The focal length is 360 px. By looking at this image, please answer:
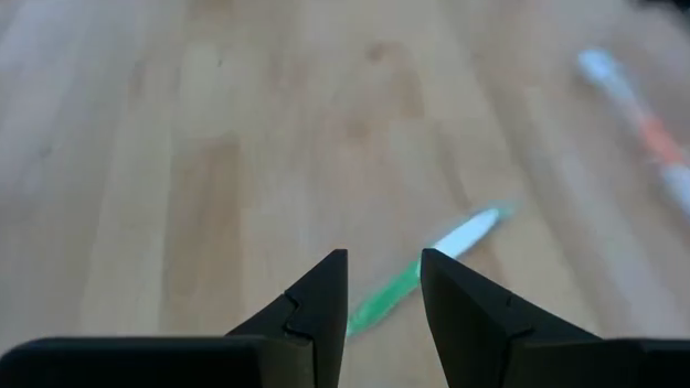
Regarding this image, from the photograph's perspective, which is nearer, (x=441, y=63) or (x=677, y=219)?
(x=677, y=219)

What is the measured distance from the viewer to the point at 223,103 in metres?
0.280

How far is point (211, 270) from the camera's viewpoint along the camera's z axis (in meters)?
0.213

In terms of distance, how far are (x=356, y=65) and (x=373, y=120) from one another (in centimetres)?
6.0

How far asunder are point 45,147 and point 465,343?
1.062 ft

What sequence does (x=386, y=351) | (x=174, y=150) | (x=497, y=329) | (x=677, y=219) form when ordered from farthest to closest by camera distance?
(x=174, y=150) → (x=677, y=219) → (x=386, y=351) → (x=497, y=329)

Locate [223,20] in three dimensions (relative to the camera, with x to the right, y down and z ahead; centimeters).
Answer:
(-11.2, -16.0, 33.1)

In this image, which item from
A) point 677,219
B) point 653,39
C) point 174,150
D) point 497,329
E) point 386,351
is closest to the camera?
point 497,329

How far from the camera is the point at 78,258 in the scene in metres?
0.222

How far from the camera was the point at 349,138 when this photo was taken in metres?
0.255

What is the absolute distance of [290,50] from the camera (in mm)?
305

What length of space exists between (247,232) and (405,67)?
17.7 centimetres

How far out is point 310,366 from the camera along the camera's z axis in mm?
56

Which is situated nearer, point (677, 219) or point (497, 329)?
point (497, 329)

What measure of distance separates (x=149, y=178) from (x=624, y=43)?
377 millimetres

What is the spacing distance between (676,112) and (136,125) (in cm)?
39.2

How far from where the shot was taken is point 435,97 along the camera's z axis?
0.268 m

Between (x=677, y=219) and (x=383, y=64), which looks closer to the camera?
(x=677, y=219)

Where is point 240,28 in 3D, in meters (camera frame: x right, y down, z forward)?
(-0.095, -0.150, 0.324)

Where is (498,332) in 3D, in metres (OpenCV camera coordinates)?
(0.026, 0.024, 0.061)

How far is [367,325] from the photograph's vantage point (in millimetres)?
191

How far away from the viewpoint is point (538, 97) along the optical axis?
261 millimetres

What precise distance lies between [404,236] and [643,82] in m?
0.220
